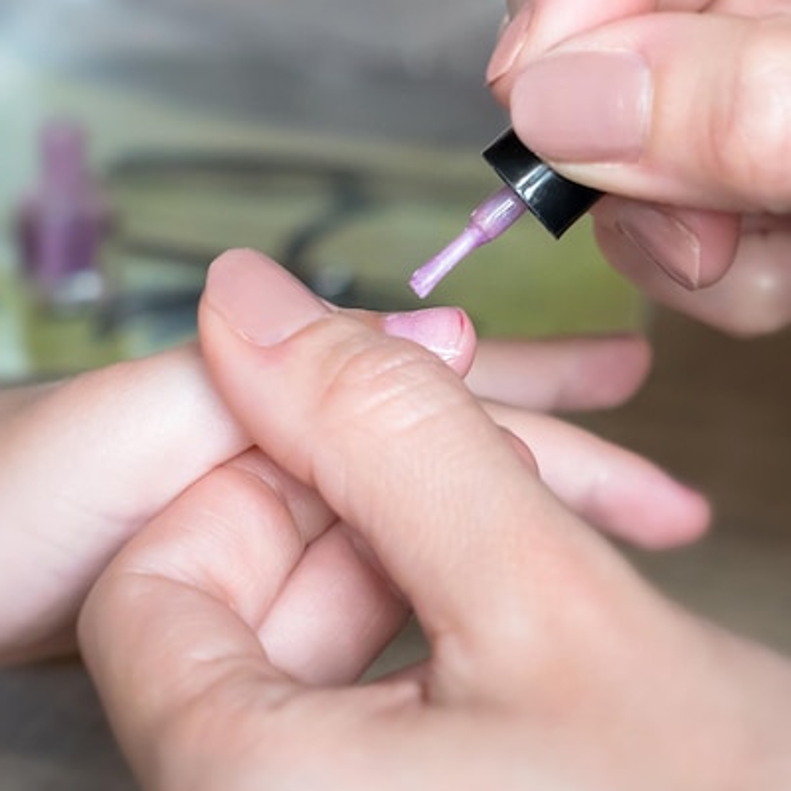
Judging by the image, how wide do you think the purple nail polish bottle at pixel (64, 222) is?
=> 2.6cm
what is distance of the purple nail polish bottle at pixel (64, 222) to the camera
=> 67.4cm
